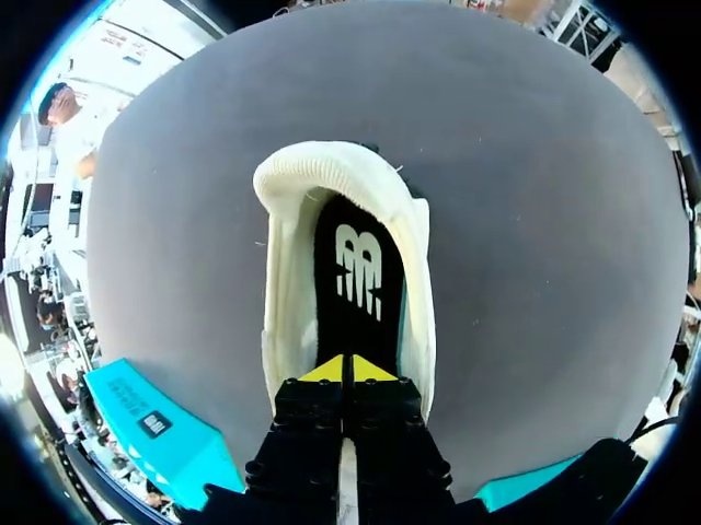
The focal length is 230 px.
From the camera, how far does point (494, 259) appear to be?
0.521 ft

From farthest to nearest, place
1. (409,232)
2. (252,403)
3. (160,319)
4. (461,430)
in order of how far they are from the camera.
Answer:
1. (160,319)
2. (252,403)
3. (461,430)
4. (409,232)

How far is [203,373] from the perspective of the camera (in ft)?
0.791

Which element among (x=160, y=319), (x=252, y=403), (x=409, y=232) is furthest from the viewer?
(x=160, y=319)

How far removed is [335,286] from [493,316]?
0.437 feet

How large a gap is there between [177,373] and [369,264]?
344 millimetres

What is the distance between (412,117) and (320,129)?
81 millimetres

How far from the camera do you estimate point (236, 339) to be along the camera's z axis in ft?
0.718

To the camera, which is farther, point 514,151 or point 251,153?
point 251,153

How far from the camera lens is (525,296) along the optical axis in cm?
15.5

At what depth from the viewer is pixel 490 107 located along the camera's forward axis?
14.2 cm

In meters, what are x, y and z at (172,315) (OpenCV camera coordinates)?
(-0.238, 0.065, 0.243)

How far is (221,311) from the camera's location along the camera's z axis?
21.9 centimetres

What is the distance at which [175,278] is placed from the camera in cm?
23.3

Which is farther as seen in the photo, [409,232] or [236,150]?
[236,150]

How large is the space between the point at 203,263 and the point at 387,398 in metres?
0.232

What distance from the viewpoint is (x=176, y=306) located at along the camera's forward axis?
9.38 inches

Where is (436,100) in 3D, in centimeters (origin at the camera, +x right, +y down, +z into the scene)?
(7.7, -14.7, 15.3)

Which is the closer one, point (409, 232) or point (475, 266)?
point (409, 232)

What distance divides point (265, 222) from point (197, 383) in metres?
0.254

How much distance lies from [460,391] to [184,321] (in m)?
0.323

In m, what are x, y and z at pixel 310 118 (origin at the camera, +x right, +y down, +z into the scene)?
(-0.035, -0.136, 0.178)

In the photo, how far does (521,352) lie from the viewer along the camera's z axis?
0.520ft
